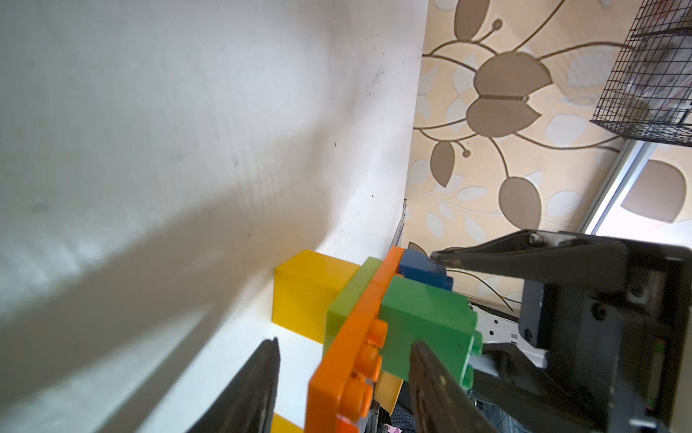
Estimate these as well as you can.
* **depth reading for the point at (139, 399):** 7.2 centimeters
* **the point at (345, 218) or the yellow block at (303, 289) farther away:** the point at (345, 218)
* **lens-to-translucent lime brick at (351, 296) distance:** 11.1 centimeters
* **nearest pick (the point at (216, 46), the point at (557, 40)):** the point at (216, 46)
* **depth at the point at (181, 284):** 7.8 centimeters
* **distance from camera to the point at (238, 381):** 7.1 centimeters
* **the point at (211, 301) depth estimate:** 9.1 centimeters
